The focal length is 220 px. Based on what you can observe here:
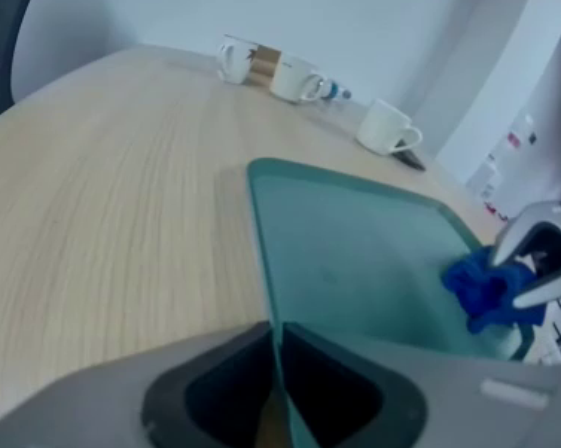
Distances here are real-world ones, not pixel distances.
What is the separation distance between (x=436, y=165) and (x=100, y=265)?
796 millimetres

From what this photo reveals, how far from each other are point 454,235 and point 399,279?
0.182 metres

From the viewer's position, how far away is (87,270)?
9.1cm

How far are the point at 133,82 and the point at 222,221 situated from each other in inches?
12.73

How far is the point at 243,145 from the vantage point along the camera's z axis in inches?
9.48

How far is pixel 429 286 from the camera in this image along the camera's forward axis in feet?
0.606

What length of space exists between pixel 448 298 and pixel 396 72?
1081 mm

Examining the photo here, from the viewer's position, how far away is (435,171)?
53.7 cm

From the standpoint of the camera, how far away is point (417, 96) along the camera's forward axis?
0.965 m

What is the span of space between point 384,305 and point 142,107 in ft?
1.077

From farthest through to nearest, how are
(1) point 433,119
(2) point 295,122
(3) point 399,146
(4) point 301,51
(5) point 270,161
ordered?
(1) point 433,119 > (4) point 301,51 > (3) point 399,146 > (2) point 295,122 > (5) point 270,161

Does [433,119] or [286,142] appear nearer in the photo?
[286,142]

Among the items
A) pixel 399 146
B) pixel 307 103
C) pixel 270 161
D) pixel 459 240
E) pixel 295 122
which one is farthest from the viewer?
pixel 307 103

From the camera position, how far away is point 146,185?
0.480 ft

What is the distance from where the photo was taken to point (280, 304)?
137 mm

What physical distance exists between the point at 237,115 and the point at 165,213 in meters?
0.225

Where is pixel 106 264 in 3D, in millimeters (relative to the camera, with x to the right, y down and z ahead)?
(-91, 22, 98)

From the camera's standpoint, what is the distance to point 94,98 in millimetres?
206

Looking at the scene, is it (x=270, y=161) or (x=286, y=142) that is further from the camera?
(x=286, y=142)

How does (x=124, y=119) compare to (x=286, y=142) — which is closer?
(x=124, y=119)

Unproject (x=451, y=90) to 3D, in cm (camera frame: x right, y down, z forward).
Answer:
(85.4, -64.5, 86.0)

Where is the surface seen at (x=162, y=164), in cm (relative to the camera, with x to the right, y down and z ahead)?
(-9.8, -5.0, 16.9)

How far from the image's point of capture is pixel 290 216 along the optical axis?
0.615 ft
